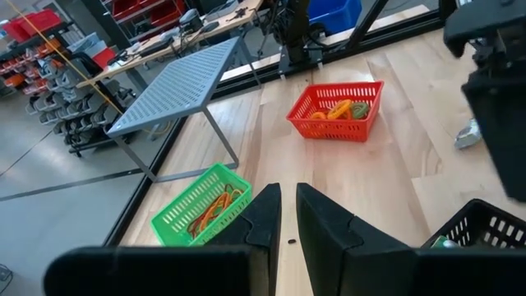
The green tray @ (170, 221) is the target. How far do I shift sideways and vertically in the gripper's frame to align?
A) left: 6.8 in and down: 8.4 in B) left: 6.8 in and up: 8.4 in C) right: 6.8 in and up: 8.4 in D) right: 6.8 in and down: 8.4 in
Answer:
A
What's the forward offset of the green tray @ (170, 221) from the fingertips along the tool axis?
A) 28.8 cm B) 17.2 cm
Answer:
A
